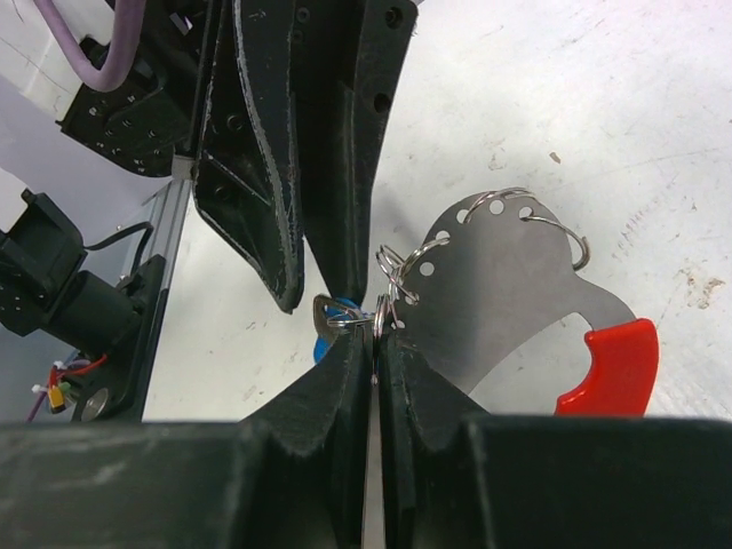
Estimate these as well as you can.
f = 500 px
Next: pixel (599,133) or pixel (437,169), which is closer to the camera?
pixel (599,133)

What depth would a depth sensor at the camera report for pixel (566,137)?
0.296 m

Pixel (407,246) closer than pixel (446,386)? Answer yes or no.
no

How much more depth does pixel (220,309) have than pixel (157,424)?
0.379 m

